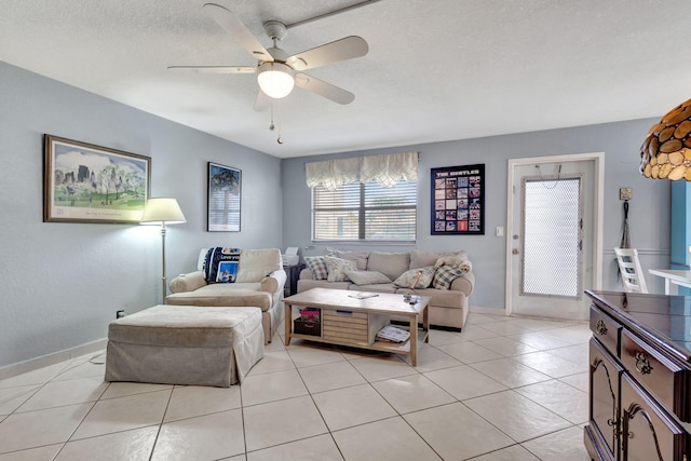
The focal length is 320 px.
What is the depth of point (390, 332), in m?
2.828
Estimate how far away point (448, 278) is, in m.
3.652
